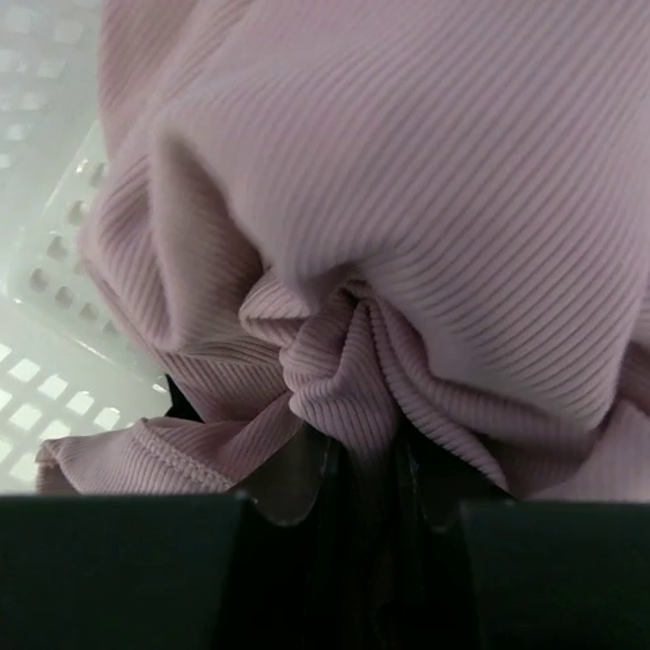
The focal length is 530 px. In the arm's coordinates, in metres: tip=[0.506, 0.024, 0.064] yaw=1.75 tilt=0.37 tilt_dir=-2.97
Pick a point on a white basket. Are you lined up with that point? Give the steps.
White basket: at (42, 366)
Going straight down, the gripper lands at: (375, 398)
Offset right in the picture ≈ -0.118 m
Offset up in the picture ≈ -0.013 m (measured in the arm's xy plane; from this camera angle, the point appears above the landing spot)
Picture right, in the arm's axes = (cos(yaw), sin(yaw)) = (cos(1.75), sin(1.75)) = (-0.178, 0.984)
Picture up, in the arm's axes = (-sin(yaw), cos(yaw)) = (-0.984, -0.178)
Move = offset right * picture right + offset up * picture up = -0.118 * (-0.178, 0.984) + (-0.013) * (-0.984, -0.178) = (0.034, -0.114) m
Target = tip + move = (0.506, 0.024) + (0.034, -0.114) = (0.540, -0.090) m
Length of the move = sqrt(0.034^2 + (-0.114)^2) = 0.119 m
Lined up (within 0.02 m)? 0.119 >= 0.02, so no
